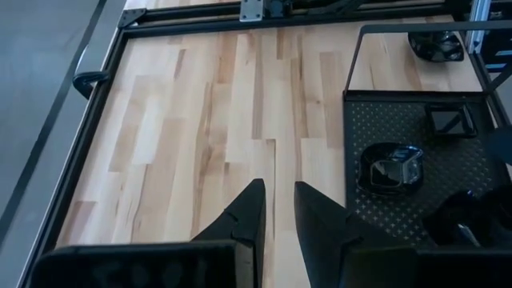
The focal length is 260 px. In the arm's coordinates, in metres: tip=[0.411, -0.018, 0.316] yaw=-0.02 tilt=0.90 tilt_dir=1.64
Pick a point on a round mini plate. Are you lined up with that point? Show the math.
Round mini plate: at (390, 170)
Going straight down, the gripper lands at: (289, 270)
Error right in the image ~ 0.155 m
Error up in the image ~ 0.128 m
Image right, in the arm's axes = (cos(yaw), sin(yaw)) = (cos(-0.02), sin(-0.02)) = (1.000, -0.020)
Image up, in the arm's axes = (-sin(yaw), cos(yaw)) = (0.020, 1.000)
Move = error right * image right + error up * image up = 0.155 * (1.000, -0.020) + 0.128 * (0.020, 1.000) = (0.158, 0.125) m
Target = tip + move = (0.411, -0.018) + (0.158, 0.125) = (0.569, 0.107) m
Length of the move = sqrt(0.158**2 + 0.125**2) = 0.201 m
Lined up (within 0.02 m)? 0.201 >= 0.02, so no
